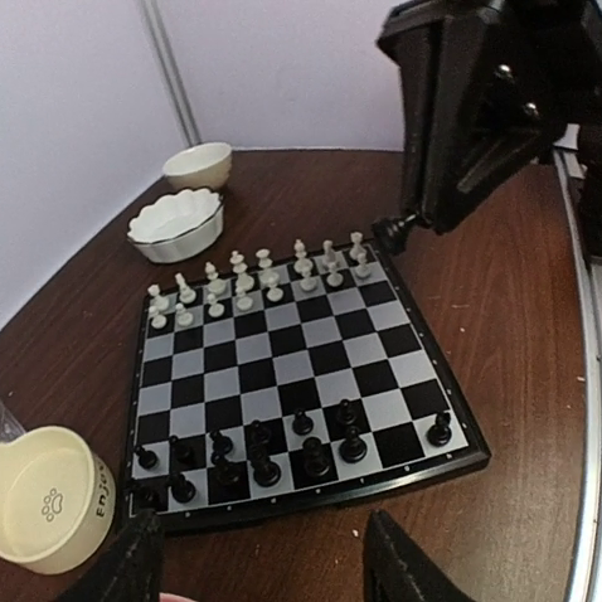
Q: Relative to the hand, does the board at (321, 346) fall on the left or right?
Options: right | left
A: right
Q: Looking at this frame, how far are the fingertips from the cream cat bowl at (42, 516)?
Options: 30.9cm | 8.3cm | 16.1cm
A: 30.9cm
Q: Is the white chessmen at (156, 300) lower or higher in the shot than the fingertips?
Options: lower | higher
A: higher
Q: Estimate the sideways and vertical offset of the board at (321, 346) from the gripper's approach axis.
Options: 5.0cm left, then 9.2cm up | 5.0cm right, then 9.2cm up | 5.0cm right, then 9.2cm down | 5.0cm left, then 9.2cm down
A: 5.0cm right, then 9.2cm down
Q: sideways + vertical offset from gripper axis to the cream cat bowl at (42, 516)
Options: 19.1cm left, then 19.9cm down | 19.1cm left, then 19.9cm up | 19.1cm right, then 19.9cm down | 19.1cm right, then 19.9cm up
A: 19.1cm left, then 19.9cm down
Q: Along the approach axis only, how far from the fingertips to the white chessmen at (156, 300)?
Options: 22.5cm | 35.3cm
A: 35.3cm
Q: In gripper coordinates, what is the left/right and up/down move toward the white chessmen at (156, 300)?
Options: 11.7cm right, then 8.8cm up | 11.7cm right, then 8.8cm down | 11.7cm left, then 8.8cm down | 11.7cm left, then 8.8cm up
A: 11.7cm left, then 8.8cm down
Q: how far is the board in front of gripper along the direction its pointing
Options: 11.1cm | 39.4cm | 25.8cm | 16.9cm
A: 25.8cm
